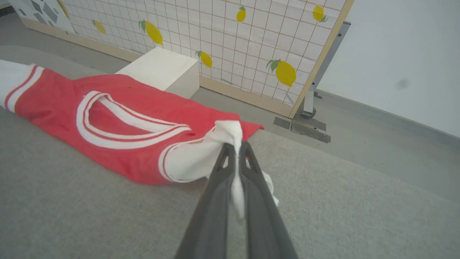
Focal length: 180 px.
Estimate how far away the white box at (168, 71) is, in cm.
75.0
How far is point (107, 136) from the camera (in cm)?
21.4
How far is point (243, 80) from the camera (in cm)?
76.8
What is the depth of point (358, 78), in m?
0.754
